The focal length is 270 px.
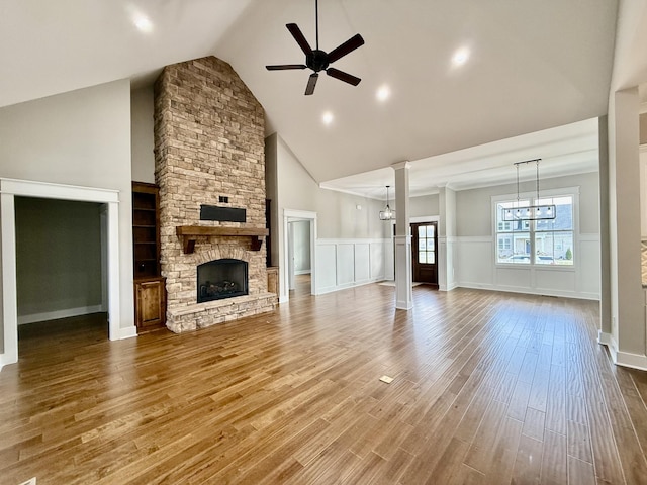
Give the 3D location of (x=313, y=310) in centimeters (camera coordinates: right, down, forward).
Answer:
(-20, 142, 561)

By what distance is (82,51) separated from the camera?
295cm

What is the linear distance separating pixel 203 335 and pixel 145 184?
9.39 ft

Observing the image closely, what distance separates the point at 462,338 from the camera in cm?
389

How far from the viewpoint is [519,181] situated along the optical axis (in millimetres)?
7055

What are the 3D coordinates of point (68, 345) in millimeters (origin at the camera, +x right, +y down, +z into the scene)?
(-3570, 1435, 3771)

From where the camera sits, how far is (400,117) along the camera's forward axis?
183 inches

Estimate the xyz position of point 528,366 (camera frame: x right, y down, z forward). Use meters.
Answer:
(2.31, 1.40, 3.04)

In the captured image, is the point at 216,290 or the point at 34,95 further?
the point at 216,290

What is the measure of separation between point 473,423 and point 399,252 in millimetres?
3722

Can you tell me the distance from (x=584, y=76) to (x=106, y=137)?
642 centimetres

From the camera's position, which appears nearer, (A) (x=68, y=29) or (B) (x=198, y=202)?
(A) (x=68, y=29)

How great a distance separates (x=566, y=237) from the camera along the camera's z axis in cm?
652

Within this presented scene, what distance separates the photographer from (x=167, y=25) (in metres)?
3.36

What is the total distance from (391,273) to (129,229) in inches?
309

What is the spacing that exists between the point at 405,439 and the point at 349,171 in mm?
5451

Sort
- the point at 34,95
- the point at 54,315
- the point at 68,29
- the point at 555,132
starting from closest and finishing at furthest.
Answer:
the point at 68,29 → the point at 34,95 → the point at 555,132 → the point at 54,315

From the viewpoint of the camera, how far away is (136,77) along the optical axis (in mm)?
4480

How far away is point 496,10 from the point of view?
3.00 meters

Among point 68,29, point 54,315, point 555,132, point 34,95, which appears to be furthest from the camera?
point 54,315

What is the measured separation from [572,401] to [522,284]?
5679mm

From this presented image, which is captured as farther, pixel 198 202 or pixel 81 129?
pixel 198 202

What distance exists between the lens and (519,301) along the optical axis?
20.2ft
